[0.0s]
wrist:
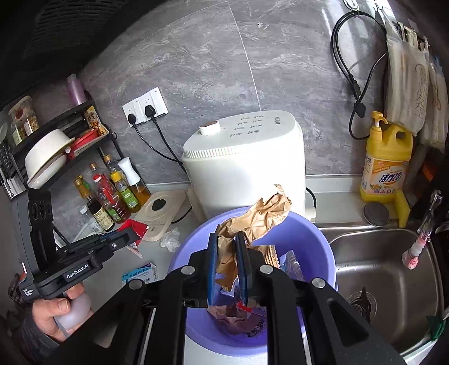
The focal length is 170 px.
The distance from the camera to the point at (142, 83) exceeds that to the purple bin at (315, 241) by twenty-two centimetres.
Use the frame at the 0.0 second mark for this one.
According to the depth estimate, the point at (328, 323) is four centimetres from the camera.
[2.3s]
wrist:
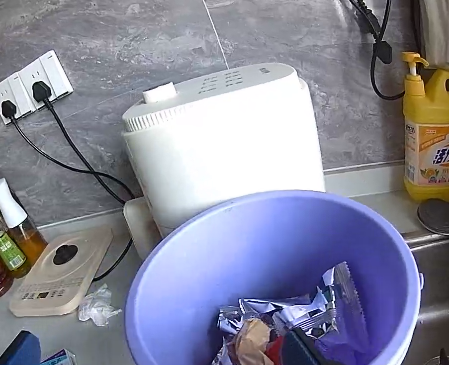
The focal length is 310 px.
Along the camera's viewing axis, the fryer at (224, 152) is twenty-seven centimetres out.
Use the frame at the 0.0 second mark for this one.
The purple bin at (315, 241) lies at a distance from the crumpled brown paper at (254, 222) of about ten centimetres.
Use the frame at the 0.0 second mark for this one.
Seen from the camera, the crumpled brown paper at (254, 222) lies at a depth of thirteen centimetres.
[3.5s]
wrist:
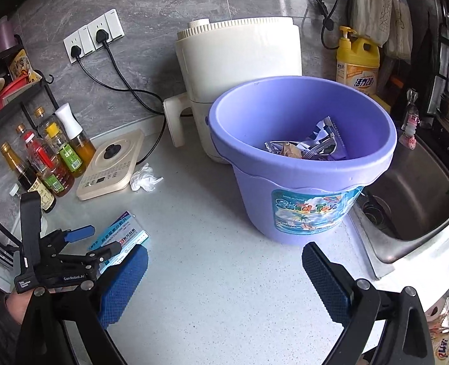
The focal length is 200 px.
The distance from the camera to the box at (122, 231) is twenty-eight centimetres.
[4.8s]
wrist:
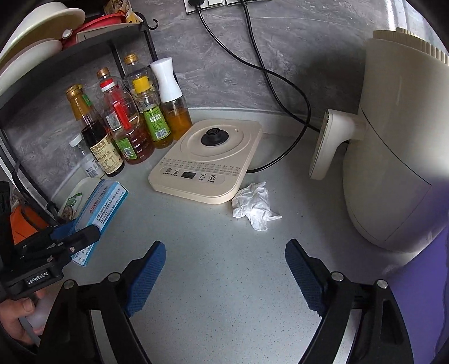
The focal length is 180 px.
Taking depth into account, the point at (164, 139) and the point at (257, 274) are thirty-six centimetres apart.
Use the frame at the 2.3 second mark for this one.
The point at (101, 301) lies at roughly forty centimetres from the camera.
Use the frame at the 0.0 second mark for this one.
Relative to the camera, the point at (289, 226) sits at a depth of twenty-two centimetres.
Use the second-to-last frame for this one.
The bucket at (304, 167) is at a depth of twelve centimetres.
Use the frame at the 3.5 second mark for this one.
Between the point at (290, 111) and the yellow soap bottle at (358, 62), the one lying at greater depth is the yellow soap bottle at (358, 62).
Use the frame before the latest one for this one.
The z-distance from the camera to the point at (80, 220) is thirty-five centimetres.
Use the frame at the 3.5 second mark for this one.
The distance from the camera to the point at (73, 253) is twenty-nine centimetres.
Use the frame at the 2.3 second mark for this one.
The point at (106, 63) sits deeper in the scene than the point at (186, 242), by twenty-one centimetres.
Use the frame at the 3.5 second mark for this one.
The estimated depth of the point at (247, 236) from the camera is twenty-seven centimetres.
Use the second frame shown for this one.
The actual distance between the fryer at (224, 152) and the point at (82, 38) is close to thirty-five centimetres.
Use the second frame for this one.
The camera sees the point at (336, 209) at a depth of twenty-three centimetres.
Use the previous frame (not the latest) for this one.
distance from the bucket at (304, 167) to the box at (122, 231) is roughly twenty-nine centimetres
